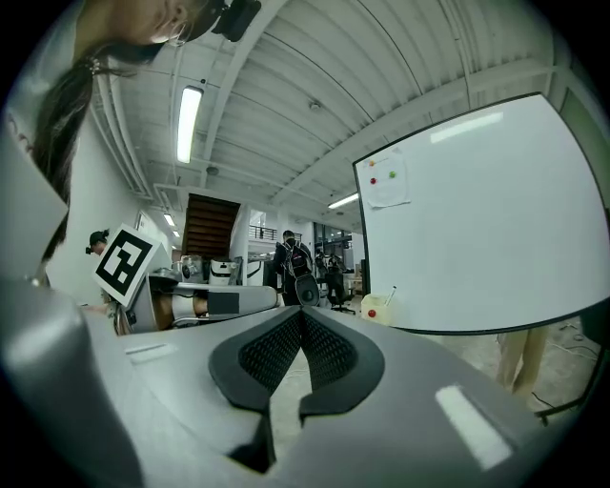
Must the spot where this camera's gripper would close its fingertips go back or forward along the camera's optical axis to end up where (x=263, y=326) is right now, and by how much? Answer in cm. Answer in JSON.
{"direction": "back", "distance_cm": 3.1}

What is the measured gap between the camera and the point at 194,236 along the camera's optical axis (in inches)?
126.33

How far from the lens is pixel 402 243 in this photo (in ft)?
1.738

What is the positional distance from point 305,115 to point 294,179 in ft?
4.476

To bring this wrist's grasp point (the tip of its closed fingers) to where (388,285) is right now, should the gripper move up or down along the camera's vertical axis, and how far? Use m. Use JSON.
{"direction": "down", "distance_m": 0.136}

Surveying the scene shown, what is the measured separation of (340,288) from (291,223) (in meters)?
2.068

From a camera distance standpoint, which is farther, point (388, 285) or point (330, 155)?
point (330, 155)

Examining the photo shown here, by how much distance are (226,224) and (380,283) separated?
3.806 metres

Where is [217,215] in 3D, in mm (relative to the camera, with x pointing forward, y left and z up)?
(3230, 2183, 630)

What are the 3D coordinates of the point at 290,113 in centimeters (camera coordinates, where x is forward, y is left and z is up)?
(138.0, 18.5, 151.5)

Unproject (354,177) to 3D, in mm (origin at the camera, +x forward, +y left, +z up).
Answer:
(2664, -964, 1269)

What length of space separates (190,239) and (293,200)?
2882mm

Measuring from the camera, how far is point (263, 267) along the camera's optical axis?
10.635ft

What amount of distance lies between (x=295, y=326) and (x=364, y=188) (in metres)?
0.747

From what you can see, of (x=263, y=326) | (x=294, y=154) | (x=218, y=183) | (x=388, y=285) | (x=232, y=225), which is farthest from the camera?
(x=232, y=225)

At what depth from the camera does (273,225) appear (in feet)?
11.842

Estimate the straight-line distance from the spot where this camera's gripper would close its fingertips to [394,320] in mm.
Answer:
610

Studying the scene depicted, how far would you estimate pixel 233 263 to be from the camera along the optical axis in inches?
119.50

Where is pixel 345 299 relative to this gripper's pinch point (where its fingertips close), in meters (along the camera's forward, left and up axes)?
(2.845, -0.871, -1.223)

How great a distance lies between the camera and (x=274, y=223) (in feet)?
11.889

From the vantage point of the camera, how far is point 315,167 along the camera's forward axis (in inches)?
89.64

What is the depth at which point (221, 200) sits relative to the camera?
121.32 inches

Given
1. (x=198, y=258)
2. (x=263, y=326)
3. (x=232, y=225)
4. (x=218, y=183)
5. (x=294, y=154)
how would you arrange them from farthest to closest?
1. (x=232, y=225)
2. (x=198, y=258)
3. (x=218, y=183)
4. (x=294, y=154)
5. (x=263, y=326)

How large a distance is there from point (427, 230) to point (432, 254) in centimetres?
9.3

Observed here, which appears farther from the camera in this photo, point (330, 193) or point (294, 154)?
point (330, 193)

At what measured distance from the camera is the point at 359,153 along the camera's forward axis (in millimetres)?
2014

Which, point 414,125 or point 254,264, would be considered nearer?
point 414,125
